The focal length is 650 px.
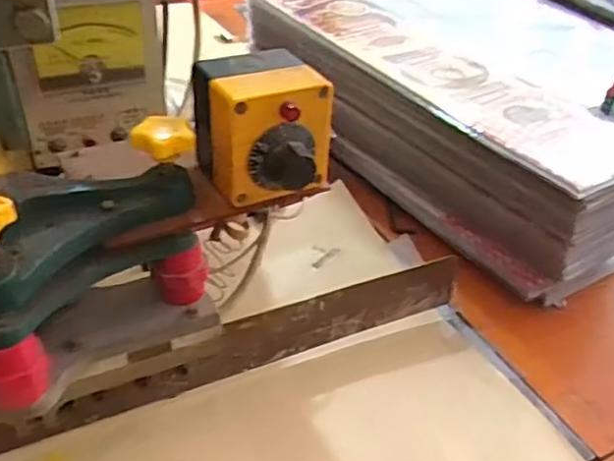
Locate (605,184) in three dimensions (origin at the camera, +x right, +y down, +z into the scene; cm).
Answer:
(25.8, -4.0, 55.2)

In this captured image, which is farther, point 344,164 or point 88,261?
point 344,164

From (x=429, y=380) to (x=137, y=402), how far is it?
0.786 ft

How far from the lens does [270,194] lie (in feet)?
1.403

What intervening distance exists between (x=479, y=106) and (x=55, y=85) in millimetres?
405

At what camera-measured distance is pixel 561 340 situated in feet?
2.184

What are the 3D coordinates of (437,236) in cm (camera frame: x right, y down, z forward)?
(14.8, 0.7, 72.7)

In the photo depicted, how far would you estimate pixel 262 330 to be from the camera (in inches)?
20.63

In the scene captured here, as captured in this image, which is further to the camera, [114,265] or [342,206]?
[342,206]

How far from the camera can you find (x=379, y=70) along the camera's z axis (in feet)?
2.343

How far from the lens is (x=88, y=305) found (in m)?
0.464

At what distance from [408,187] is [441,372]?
264mm

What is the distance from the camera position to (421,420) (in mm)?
514

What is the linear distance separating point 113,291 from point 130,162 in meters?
0.093

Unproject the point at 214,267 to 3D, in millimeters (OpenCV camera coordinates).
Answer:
(-71, 29, 501)

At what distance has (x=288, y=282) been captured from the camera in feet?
2.089

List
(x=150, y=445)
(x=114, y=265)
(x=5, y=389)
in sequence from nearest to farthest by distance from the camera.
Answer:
(x=5, y=389) → (x=114, y=265) → (x=150, y=445)

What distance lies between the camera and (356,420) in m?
0.509

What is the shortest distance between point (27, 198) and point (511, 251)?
44.9 cm

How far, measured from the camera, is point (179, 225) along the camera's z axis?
1.383 ft

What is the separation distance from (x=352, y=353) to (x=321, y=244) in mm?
150

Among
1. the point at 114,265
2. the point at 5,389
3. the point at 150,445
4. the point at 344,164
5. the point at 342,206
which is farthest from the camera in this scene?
the point at 344,164

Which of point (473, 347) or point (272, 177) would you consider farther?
point (473, 347)
